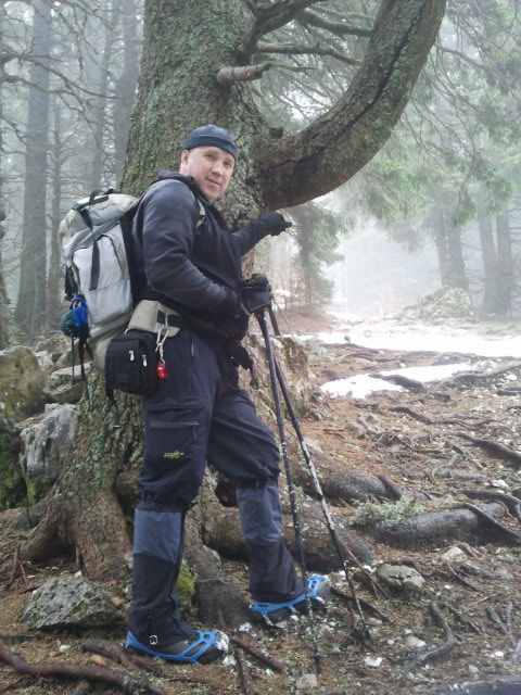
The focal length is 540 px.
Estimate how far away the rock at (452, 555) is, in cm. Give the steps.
Opposite edges: (441, 555), (466, 555)
Real size ≈ 18.5 cm
Size in the image = 466 - 441 = 25 px
Distance = focal length * real size / size in the image = 540 * 18.5 / 25 = 399.6 cm
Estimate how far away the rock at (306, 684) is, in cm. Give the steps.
Opposite edges: (295, 683), (318, 683)
Real size ≈ 11.6 cm
Size in the image = 318 - 295 = 23 px
Distance = focal length * real size / size in the image = 540 * 11.6 / 23 = 272.3 cm
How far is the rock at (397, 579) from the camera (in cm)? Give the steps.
Opposite edges: (375, 574), (424, 579)
Real size ≈ 32.5 cm
Size in the image = sqrt((424 - 375)^2 + (579 - 574)^2) = 49 px
Distance = focal length * real size / size in the image = 540 * 32.5 / 49 = 358.2 cm
